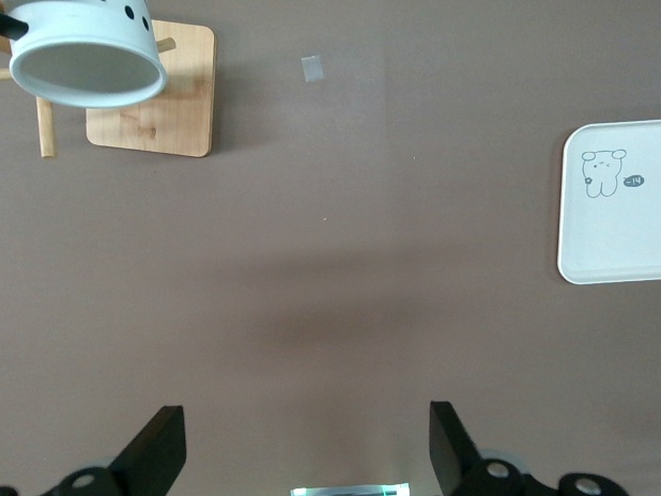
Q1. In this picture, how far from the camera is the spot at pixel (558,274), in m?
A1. 0.586

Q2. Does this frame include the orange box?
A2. No.

